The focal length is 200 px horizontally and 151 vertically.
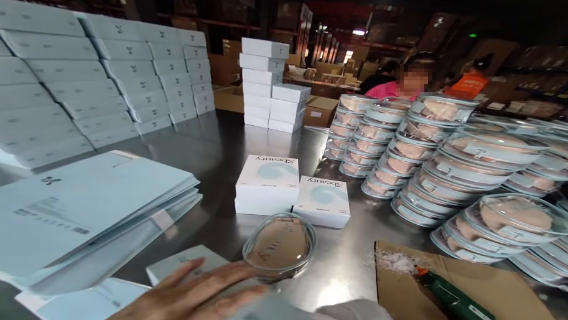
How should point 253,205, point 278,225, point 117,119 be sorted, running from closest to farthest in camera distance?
point 278,225 < point 253,205 < point 117,119

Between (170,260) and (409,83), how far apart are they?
1.530 metres

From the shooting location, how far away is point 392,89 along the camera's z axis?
1.257m

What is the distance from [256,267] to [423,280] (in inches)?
12.96

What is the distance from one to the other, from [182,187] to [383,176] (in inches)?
21.14

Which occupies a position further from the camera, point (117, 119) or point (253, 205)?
point (117, 119)

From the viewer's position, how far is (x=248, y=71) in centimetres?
96.9

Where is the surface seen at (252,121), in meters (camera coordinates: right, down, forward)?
(-0.170, -0.276, 1.157)

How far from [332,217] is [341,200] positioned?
0.237ft

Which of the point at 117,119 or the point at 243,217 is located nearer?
the point at 243,217

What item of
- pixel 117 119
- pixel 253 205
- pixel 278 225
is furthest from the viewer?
pixel 117 119

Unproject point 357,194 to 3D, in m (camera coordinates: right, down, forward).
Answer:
(0.286, 0.177, 0.739)

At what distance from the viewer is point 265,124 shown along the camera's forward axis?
1134 mm

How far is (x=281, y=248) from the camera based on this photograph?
347 millimetres

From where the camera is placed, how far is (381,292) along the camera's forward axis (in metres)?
0.319

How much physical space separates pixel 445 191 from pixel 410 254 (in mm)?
212

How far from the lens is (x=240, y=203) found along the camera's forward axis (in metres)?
0.465

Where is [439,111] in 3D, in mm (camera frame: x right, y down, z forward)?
(330, -136, 416)

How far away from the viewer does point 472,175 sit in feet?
1.295

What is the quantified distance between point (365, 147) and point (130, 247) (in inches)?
26.94

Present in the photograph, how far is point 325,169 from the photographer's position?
899mm

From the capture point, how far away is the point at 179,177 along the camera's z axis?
456mm
